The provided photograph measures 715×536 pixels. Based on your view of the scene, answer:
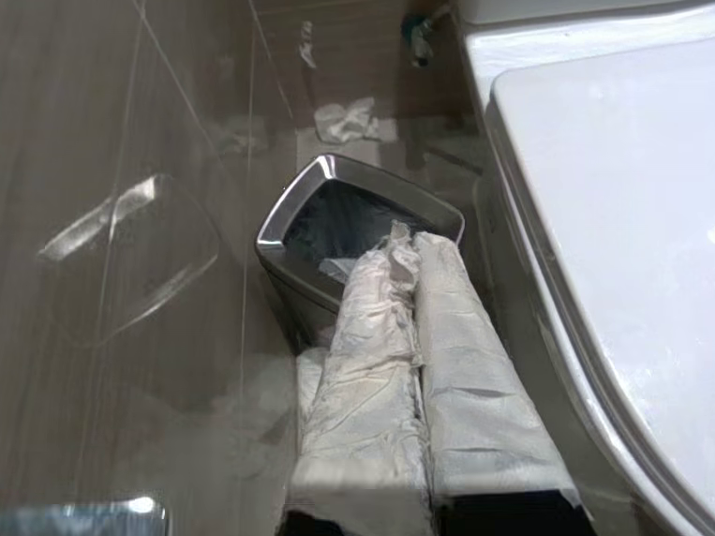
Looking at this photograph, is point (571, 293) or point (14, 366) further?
point (571, 293)

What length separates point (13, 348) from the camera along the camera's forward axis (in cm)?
29.1

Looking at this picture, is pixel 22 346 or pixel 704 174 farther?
pixel 704 174

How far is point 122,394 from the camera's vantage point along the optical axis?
15.69 inches

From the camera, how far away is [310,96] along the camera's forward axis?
1.091 metres

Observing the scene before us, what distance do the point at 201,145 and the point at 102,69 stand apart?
0.213 metres

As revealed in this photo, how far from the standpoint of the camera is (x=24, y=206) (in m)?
0.312

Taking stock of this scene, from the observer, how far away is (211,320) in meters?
0.599

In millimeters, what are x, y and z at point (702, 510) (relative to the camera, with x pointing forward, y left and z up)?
(412, -237, -166)

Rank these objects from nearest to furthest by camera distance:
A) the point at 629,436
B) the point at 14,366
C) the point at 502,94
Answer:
the point at 14,366 → the point at 629,436 → the point at 502,94

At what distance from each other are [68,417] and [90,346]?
48 mm

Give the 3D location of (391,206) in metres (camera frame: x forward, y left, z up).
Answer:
(0.755, -0.041, 0.075)

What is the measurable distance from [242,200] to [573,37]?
413 mm

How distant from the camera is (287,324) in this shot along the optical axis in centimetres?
92.4

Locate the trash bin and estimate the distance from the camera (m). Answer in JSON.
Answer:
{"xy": [317, 203], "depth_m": 0.786}

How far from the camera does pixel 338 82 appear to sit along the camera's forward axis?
107.1 centimetres

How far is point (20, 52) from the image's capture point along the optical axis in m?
0.320

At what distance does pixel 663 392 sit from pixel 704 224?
148mm
